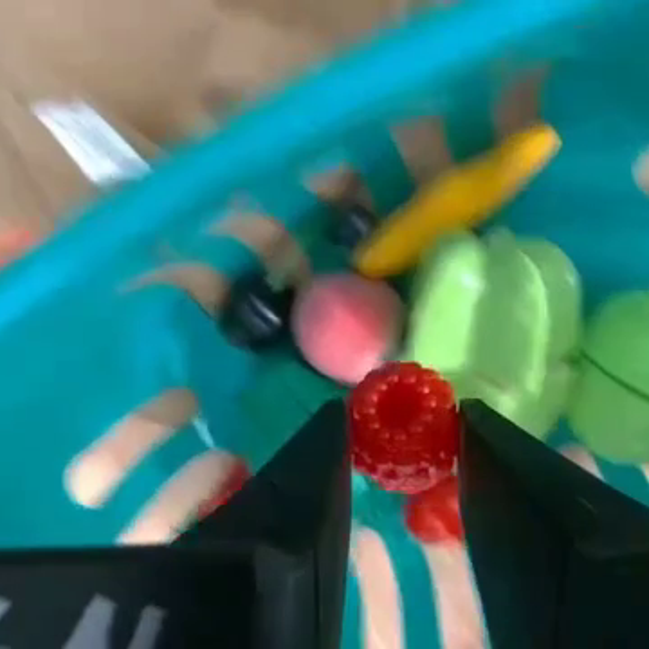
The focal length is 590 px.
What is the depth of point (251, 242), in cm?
17.2
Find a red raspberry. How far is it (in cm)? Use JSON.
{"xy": [401, 404], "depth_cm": 10.5}
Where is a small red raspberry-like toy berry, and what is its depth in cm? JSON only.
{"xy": [433, 514], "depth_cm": 17.1}
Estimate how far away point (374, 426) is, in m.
0.10
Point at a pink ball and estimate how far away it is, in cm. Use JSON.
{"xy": [348, 307], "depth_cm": 15.9}
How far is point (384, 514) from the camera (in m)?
0.19
